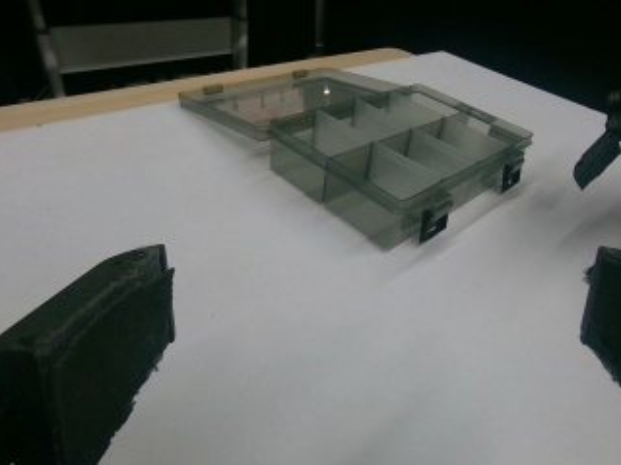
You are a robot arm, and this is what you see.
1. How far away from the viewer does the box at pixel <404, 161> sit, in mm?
It's about 296 millimeters away.
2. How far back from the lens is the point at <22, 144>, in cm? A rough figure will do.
It's roughly 34 centimeters from the lens.
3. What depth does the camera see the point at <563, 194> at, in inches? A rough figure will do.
About 14 inches from the camera.
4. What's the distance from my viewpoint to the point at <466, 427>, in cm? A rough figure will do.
Depth: 19 centimeters.
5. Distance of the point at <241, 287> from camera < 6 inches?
No
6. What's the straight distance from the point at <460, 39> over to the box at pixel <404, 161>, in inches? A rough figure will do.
About 40 inches, straight-line.
